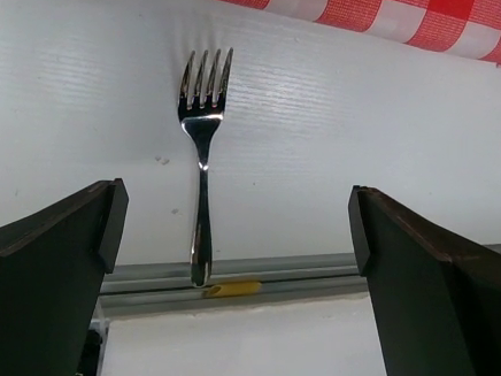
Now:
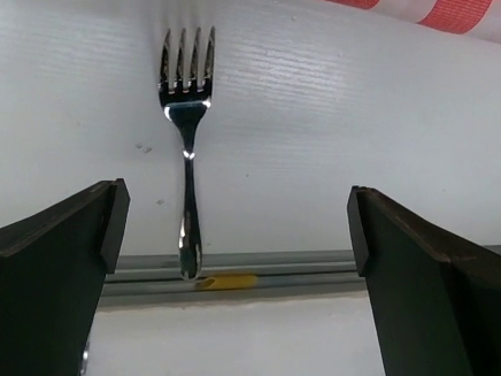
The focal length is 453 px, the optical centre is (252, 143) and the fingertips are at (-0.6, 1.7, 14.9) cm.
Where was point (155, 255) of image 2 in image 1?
[169, 263]
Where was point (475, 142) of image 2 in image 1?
[457, 147]
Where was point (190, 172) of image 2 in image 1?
[205, 183]
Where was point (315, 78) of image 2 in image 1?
[315, 93]
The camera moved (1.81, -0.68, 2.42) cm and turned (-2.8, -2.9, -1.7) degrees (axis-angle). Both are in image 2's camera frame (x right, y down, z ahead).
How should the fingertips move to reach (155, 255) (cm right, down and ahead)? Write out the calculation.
Same point in image 1: (169, 263)
Lens distortion: small
Without the rotation = (169, 263) rotated by (2.8, 2.9, 1.7) degrees = (190, 237)
Parallax in x = 190 − 155 = 35 px
Pixels from centre = 190 − 252 = -62 px
Depth = (focal length × move right − pixels from centre × move ahead) / parallax = (453 × 1.81 − (-62) × 2.42) / 35 = (819.93 − (-150.04)) / 35 = 969.97 / 35 = 27.7 cm
Right of the camera = (x − centre x) × depth / focal length = (155 − 252) × 27.7 / 453 = -5.9 cm
Down from the camera = (y − centre y) × depth / focal length = (255 − 143) × 27.7 / 453 = 6.8 cm
Offset = (right, down, depth) − fingertips = (-5.9, 6.8, 27.7) − (-0.6, 1.7, 14.9) = (-5.3, 5.1, 12.8) cm
Would the fingertips close on that exact spot? no
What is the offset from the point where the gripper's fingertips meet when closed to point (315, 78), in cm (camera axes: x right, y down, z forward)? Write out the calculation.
Same point in image 1: (315, 93)
Lens distortion: small
Without the rotation = (315, 93) rotated by (2.8, 2.9, 1.7) degrees = (341, 72)
Parallax in x = 341 − 315 = 26 px
Pixels from centre = 341 − 252 = 89 px
Depth = (focal length × move right − pixels from centre × move ahead) / parallax = (453 × 1.81 − 89 × 2.42) / 26 = (819.93 − 215.38) / 26 = 604.55 / 26 = 23.3 cm
Right of the camera = (x − centre x) × depth / focal length = (315 − 252) × 23.3 / 453 = 3.2 cm
Down from the camera = (y − centre y) × depth / focal length = (78 − 143) × 23.3 / 453 = -3.3 cm
Offset = (right, down, depth) − fingertips = (3.2, -3.3, 23.3) − (-0.6, 1.7, 14.9) = (3.8, -5.0, 8.4) cm
Would the fingertips close on that exact spot? no
